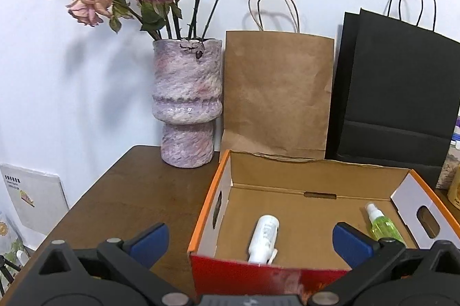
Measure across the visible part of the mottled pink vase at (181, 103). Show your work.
True size: about 12.4 cm
Edges: (153, 103), (221, 103)
Size in the image = 221 - 153 = 68 px
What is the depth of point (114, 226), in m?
0.32
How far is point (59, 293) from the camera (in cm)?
4.9
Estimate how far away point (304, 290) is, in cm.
21.6
